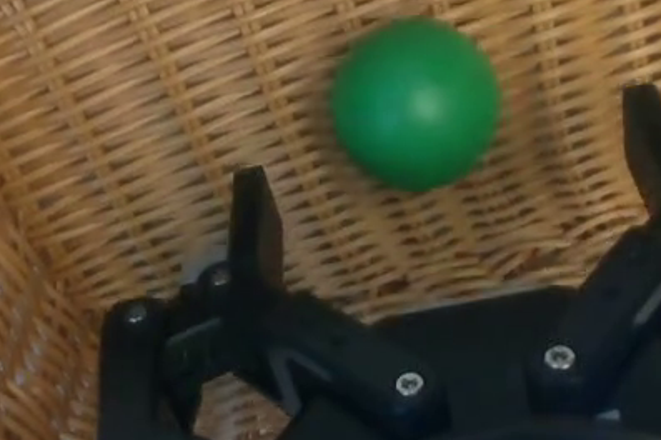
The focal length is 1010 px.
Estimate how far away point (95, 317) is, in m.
0.314
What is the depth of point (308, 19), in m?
0.271
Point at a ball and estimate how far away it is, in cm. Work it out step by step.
Location: (417, 92)
Edge pixels: (357, 44), (476, 163)
Size in the image = √((476 − 357)² + (163 − 44)²) = 168 px
True size ≈ 4.4 cm
Distance = focal length × true size / size in the image = 1010 × 4.4 / 168 = 26.5 cm
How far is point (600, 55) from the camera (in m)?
0.281
